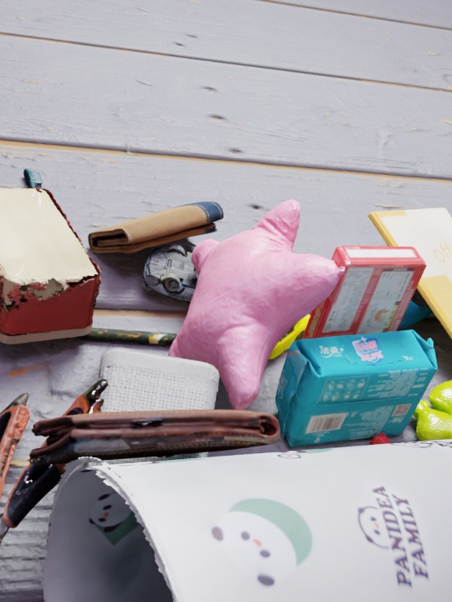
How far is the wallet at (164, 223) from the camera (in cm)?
77.5
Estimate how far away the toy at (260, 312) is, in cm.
63.9
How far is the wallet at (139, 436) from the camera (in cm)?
45.3
